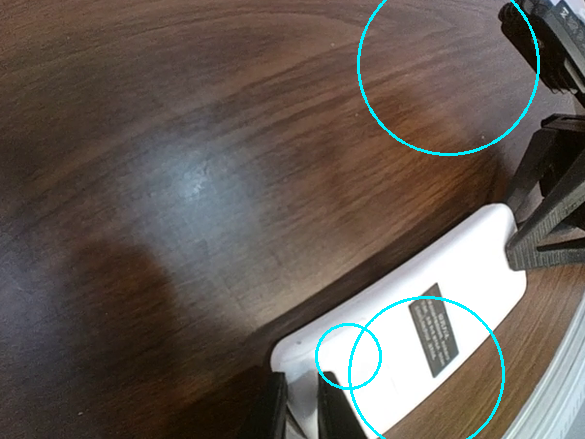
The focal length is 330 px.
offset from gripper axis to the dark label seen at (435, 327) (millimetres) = 51 right, 1 up
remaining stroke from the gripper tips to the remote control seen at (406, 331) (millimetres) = 18
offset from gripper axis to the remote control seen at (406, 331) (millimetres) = 37 right, 5 up
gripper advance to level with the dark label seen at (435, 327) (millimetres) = 22
